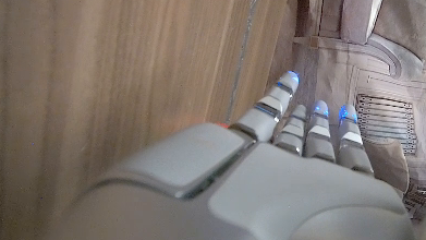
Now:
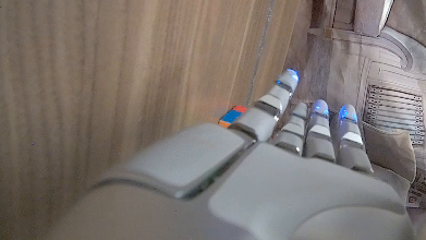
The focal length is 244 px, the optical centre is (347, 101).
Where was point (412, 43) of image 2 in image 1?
[400, 49]
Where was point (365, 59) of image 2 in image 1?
[353, 67]
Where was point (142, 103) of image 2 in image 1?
[85, 129]
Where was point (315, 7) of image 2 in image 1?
[300, 15]
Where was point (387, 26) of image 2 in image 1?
[374, 33]
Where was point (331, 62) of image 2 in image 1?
[318, 72]
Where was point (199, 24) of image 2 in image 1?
[163, 33]
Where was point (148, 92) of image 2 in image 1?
[94, 115]
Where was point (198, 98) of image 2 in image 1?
[166, 118]
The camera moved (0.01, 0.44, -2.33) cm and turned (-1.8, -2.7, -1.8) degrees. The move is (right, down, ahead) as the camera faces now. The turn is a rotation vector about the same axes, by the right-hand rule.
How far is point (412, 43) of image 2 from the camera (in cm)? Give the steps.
Match in image 1: (400, 49)
Lens distortion: small
Corrected for the turn = (400, 49) rotated by (1.8, 2.7, 1.8) degrees = (414, 42)
Disparity in x = 414 - 412 = 2 px, too small to triangulate
Depth by eye: about 66.2 cm
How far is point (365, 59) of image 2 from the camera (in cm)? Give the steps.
Match in image 1: (353, 67)
Lens distortion: small
Corrected for the turn = (353, 67) rotated by (1.8, 2.7, 1.8) degrees = (366, 59)
Disparity in x = 366 - 365 = 1 px, too small to triangulate
Depth by eye: about 64.0 cm
